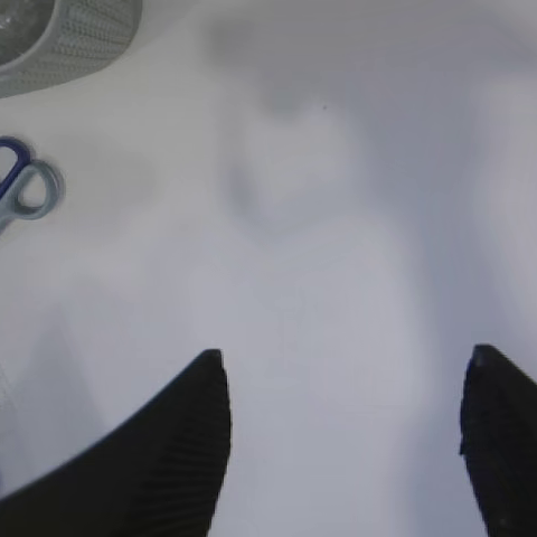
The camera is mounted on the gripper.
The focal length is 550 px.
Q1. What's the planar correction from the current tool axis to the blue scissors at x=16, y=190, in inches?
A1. 7.5 in left; 1.3 in down

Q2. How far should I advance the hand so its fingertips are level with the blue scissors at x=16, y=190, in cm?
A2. 22.0 cm

